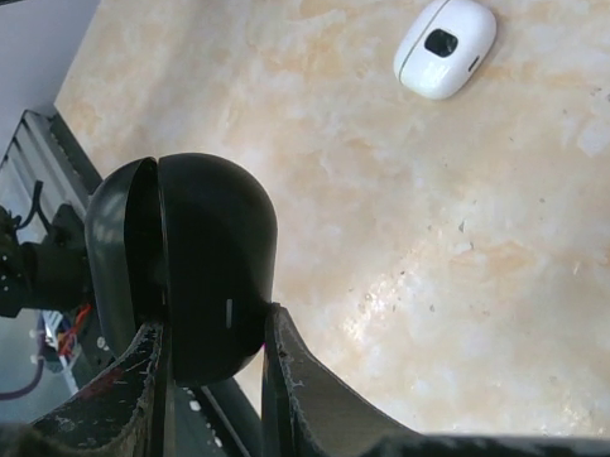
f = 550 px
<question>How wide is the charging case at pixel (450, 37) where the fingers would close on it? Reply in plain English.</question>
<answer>A grasp on the charging case at pixel (450, 37) requires a jaw opening of about 4.2 cm.</answer>
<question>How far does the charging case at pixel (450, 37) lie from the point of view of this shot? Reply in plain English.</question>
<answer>The estimated depth of the charging case at pixel (450, 37) from the camera is 28.4 cm.</answer>
